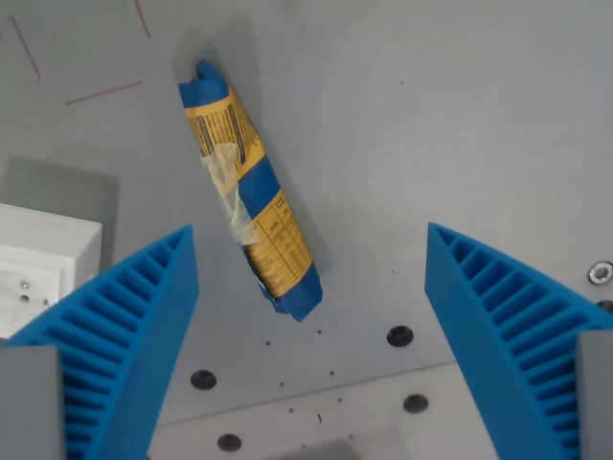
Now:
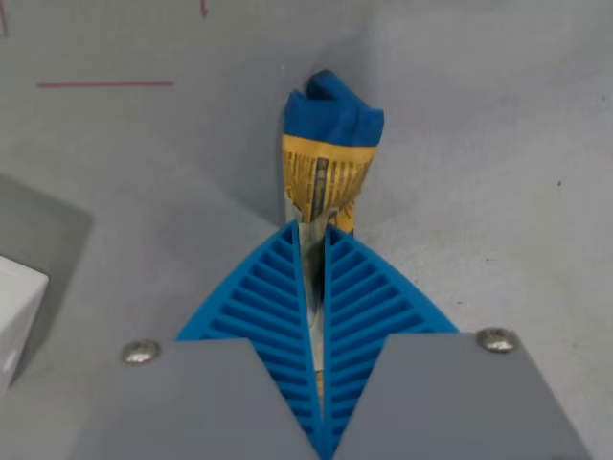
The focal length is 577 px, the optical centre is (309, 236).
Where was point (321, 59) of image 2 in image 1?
[225, 43]
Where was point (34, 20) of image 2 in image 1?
[52, 65]
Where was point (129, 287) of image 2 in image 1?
[153, 219]
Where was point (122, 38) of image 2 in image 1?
[104, 62]
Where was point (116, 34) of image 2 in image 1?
[100, 61]
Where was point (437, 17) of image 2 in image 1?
out of view
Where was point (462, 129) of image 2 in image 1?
[327, 64]
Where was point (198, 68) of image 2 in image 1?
[154, 68]
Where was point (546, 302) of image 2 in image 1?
[423, 165]
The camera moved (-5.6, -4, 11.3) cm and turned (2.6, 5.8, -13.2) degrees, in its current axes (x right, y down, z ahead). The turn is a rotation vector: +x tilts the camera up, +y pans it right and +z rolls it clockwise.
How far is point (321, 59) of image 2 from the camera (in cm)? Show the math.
Match in image 1: (225, 43)
Lens distortion: small
With the camera's turn undone = (225, 43) rotated by (-2.6, -5.8, 13.2) degrees = (210, 48)
Parallax in x = 210 − 321 = -111 px
Pixels from centre = 210 − 309 = -99 px
Depth = (focal length × move right − pixels from centre × move ahead) ÷ parallax = (577 × (-5.6) − (-99) × 11.3) ÷ (-111) = (-3231.2 − (-1118.7)) ÷ (-111) = -2112.5 ÷ (-111) = 19.0 cm
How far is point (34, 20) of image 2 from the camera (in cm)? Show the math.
Match in image 1: (52, 65)
Lens distortion: small
With the camera's turn undone = (52, 65) rotated by (-2.6, -5.8, 13.2) degrees = (29, 23)
Parallax in x = 29 − 34 = -5 px, too small to triangulate
Depth by eye ≈ 18.8 cm
